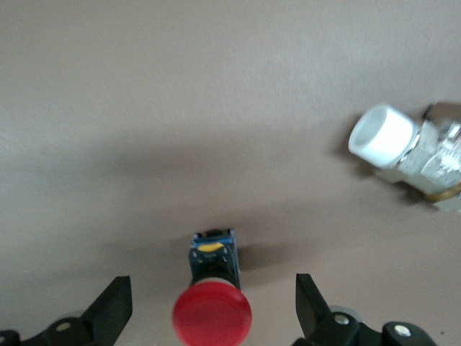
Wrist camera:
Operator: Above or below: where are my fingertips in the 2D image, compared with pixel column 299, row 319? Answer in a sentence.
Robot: The fingertips appear above pixel column 299, row 319 in the 2D image.
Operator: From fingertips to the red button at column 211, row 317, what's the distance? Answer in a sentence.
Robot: The red button at column 211, row 317 is located 3.3 centimetres from the end effector's fingertips.
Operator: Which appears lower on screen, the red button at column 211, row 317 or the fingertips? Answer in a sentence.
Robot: The red button at column 211, row 317 is lower in the 2D image.
